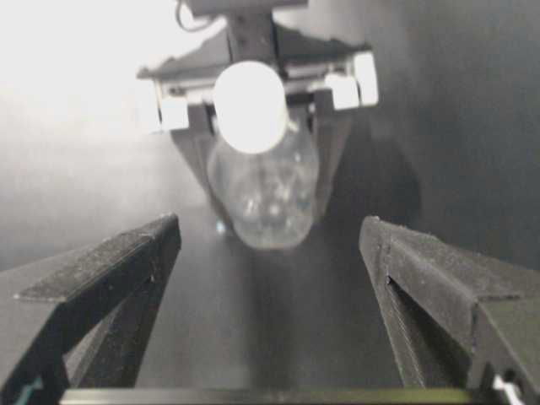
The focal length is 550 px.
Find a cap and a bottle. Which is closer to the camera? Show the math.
Cap: pixel (250, 105), depth ≈ 24.4 cm
Bottle: pixel (263, 160), depth ≈ 29.1 cm
Depths: 24.4 < 29.1
Closer: cap
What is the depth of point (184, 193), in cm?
44.8
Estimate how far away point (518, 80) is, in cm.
44.7
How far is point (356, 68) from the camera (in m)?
0.35
